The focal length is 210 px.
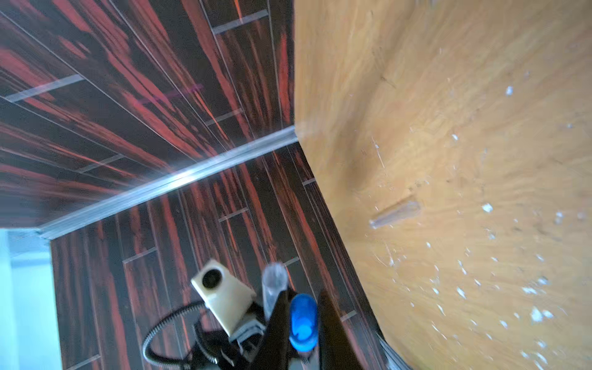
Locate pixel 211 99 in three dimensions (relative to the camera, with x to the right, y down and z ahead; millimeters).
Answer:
(-216, -193, 509)

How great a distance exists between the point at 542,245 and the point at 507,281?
5.0 centimetres

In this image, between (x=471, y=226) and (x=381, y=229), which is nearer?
(x=471, y=226)

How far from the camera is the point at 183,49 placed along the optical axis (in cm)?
37.2

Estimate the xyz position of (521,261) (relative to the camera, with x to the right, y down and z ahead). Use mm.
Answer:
(159, 52, 149)

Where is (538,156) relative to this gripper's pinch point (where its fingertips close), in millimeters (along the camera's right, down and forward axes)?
(136, -65, 23)

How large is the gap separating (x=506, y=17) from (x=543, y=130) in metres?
0.060

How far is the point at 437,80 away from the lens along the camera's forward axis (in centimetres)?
16.0

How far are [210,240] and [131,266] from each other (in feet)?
0.923

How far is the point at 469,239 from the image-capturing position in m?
0.186

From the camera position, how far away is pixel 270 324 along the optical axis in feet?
0.238

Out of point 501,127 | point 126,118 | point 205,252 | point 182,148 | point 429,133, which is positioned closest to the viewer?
point 501,127

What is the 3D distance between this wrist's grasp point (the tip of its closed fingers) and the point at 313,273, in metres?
0.687

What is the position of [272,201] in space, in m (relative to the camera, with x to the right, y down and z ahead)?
(-0.104, 0.065, 0.791)

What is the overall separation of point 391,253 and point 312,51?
0.352 metres

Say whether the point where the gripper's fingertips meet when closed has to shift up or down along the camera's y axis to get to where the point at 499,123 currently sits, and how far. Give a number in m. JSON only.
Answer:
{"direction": "up", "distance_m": 0.086}

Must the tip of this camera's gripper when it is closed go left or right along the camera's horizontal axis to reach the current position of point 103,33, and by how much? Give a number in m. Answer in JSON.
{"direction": "left", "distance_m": 0.289}

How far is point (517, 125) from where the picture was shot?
12.2cm

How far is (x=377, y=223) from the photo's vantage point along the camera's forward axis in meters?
0.361

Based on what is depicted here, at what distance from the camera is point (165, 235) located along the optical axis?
29.77 inches

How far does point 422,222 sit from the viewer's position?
0.792 feet

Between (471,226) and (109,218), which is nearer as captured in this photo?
(471,226)

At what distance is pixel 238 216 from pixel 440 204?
27.09 inches

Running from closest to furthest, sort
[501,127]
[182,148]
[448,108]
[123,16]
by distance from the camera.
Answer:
[501,127]
[448,108]
[123,16]
[182,148]

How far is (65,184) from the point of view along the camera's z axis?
22.04 inches

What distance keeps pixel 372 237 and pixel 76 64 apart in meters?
0.569
